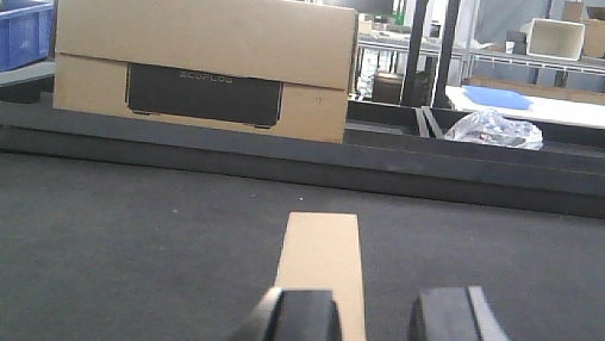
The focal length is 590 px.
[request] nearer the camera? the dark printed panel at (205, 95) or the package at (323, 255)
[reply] The package.
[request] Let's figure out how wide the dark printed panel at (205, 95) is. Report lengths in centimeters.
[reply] About 7.4 centimeters.
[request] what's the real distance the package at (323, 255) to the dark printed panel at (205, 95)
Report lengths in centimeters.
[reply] About 66.7 centimeters.
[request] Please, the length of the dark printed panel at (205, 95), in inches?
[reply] About 9.8 inches.
